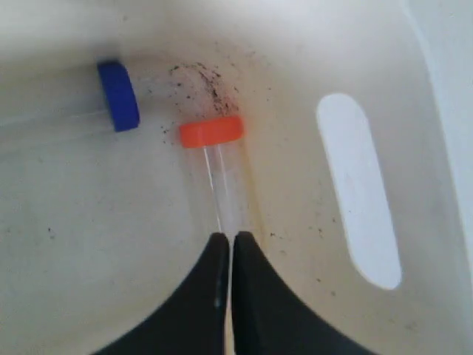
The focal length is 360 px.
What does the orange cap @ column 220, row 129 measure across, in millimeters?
14 millimeters
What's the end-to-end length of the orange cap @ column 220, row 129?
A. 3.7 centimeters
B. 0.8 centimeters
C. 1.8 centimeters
A
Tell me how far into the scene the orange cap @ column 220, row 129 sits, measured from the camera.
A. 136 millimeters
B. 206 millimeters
B
